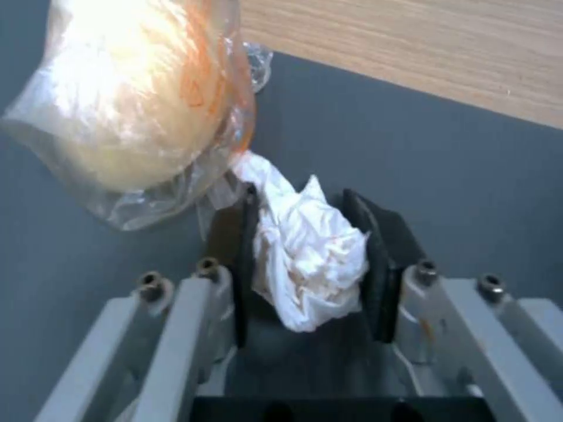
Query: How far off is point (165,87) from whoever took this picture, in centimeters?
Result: 9.4
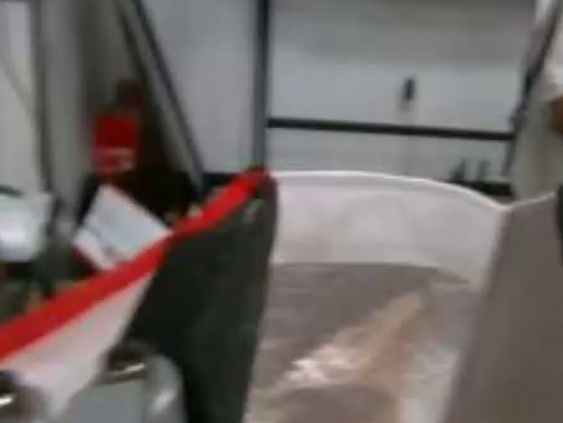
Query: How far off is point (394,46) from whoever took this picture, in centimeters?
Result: 295.6
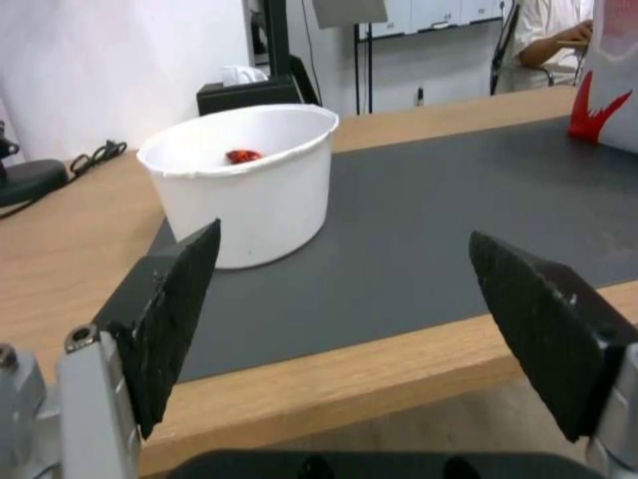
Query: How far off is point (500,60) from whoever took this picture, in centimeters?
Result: 206.5
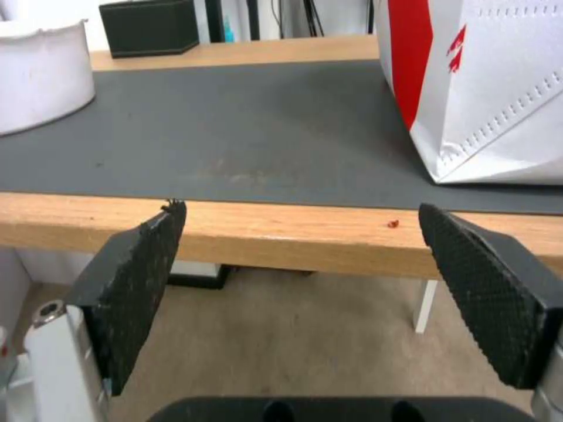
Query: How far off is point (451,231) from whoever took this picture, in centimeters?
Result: 10.4
